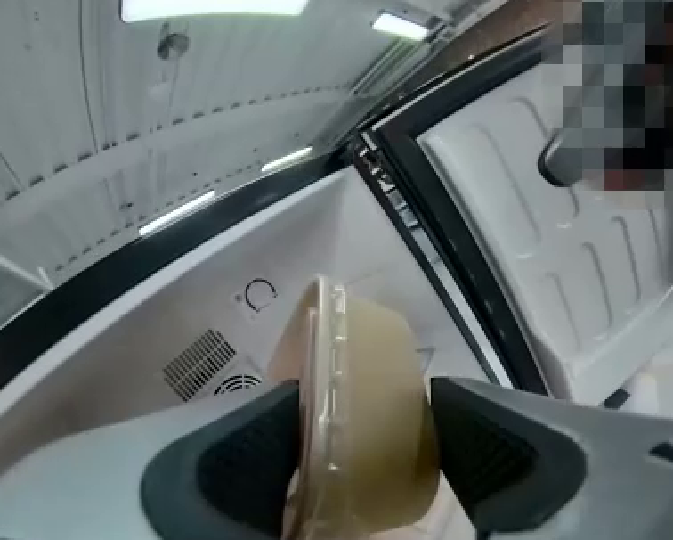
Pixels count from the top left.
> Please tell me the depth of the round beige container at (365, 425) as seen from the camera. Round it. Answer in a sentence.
The distance from the camera to the round beige container at (365, 425) is 8 cm.
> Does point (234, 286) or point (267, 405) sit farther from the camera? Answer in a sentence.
Between point (234, 286) and point (267, 405), the one lying at greater depth is point (234, 286).
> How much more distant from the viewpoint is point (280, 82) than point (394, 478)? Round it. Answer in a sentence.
The extra depth of point (280, 82) over point (394, 478) is 269 cm.
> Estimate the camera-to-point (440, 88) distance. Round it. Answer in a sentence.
In this image, the depth of point (440, 88) is roughly 20 cm.
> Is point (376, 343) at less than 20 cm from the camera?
yep
